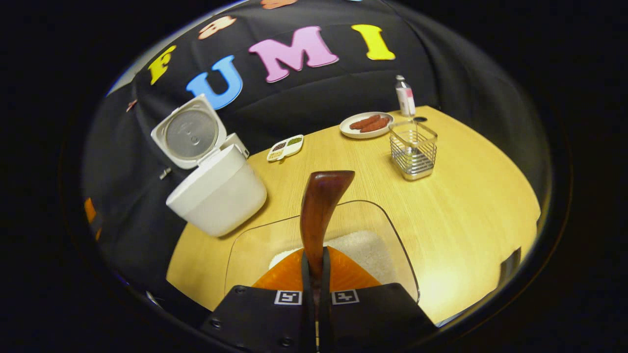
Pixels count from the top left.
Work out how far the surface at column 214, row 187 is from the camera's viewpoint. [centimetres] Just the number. 28.1
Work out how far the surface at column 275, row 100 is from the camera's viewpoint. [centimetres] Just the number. 65.1
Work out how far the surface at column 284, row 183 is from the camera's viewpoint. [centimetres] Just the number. 44.4
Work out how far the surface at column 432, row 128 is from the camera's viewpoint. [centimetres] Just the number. 39.0
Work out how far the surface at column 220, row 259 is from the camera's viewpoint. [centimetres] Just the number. 29.3
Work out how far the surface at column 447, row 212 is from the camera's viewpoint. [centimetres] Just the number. 19.6
